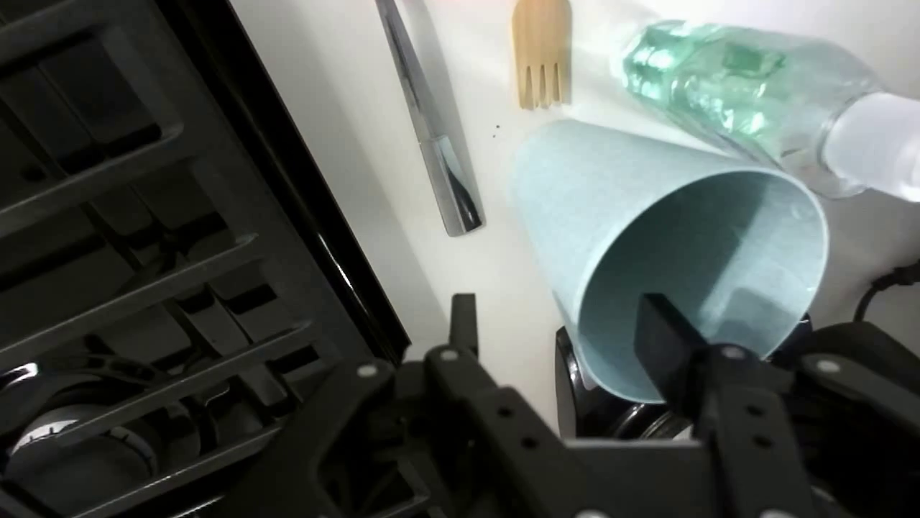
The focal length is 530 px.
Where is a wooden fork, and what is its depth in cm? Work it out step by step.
Position in the image: (543, 53)
Opposite edges: (512, 55), (571, 55)
Size in the image = 571 - 512 = 59 px
True size ≈ 2.8 cm
Distance = focal length * true size / size in the image = 530 * 2.8 / 59 = 25.2 cm
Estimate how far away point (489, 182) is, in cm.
27.4
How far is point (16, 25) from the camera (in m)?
0.176
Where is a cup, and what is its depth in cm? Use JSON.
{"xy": [568, 188], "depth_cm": 20.5}
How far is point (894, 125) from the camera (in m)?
0.158
